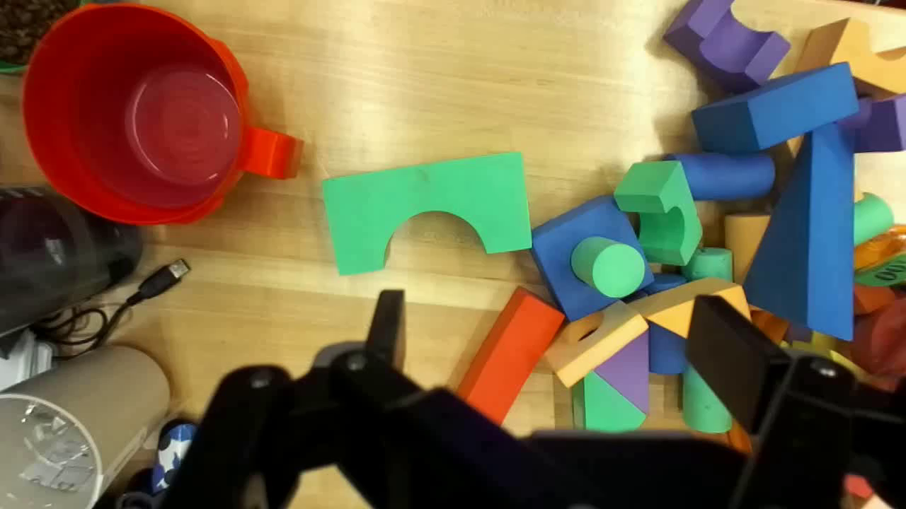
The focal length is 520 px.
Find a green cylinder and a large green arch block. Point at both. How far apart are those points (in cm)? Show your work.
Green cylinder: pixel (609, 262), depth: about 35.8 cm
Large green arch block: pixel (467, 188), depth: about 39.2 cm
Difference across the image: about 11.2 cm
Depth difference = 39.2 - 35.8 = 3.4 cm
Total distance = sqrt(difference across the image^2 + depth difference^2) = sqrt(11.2^2 + 3.4^2) = 11.7 cm
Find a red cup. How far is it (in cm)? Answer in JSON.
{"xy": [146, 142], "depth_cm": 40.1}
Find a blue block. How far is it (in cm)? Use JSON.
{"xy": [803, 100], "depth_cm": 35.7}
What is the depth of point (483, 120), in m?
0.422
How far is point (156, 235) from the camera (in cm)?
42.1
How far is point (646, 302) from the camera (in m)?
0.404
